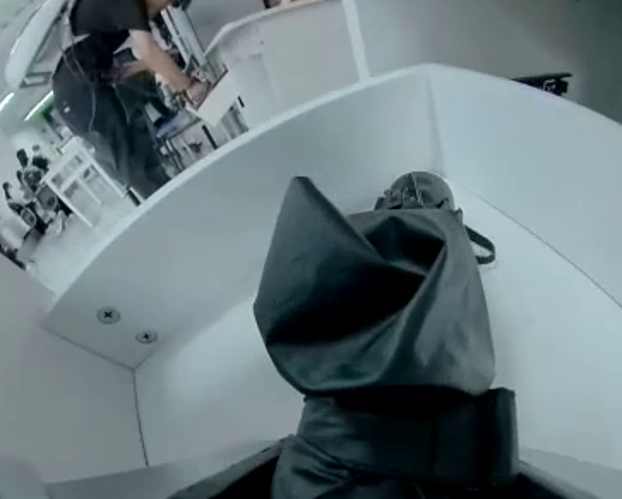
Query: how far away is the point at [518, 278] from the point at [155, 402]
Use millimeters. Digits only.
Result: 621
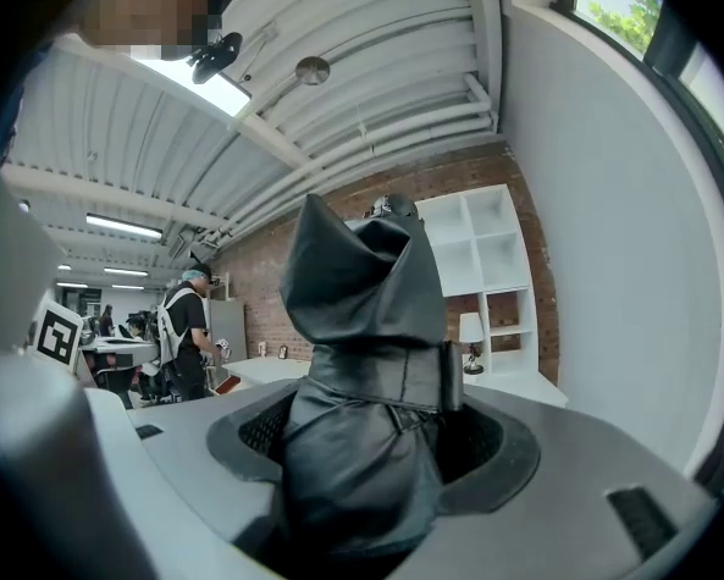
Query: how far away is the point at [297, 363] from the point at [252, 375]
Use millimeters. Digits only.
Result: 479
